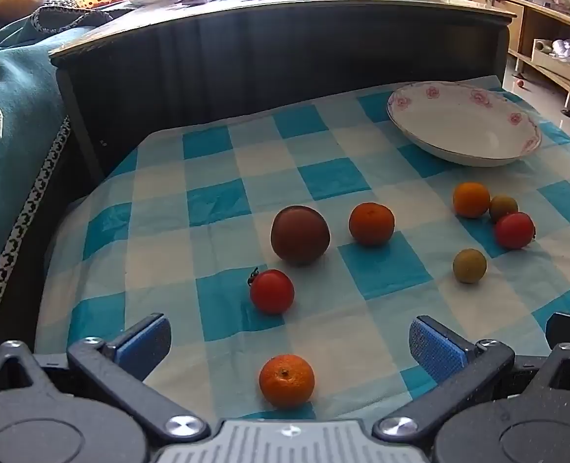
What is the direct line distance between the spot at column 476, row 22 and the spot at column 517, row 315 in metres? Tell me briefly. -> Best guess: 0.412 metres.
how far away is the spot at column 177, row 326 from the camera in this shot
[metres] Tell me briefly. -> 0.236 metres, roughly.
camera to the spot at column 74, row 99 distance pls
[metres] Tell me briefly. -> The spot at column 74, row 99 sits about 0.404 metres away.
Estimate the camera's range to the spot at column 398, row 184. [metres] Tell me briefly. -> About 0.333 metres.
